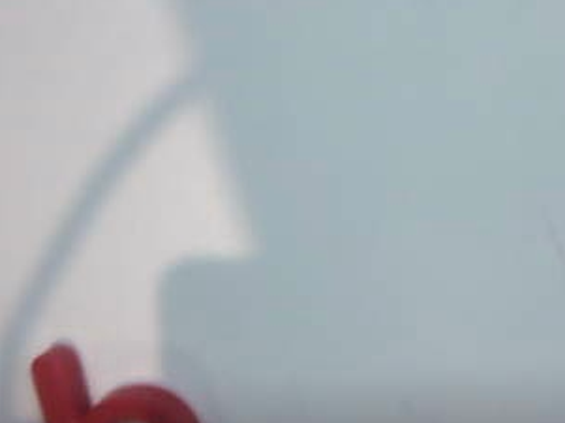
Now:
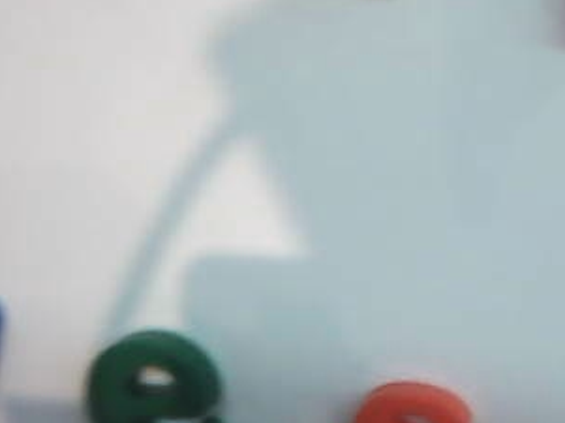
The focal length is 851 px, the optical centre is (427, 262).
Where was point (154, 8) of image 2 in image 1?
out of view
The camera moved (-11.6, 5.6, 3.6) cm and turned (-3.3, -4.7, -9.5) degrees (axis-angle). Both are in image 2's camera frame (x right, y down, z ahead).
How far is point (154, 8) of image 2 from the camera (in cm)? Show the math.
Match in image 1: out of view, so can't triangulate
Depth ≈ 12.8 cm
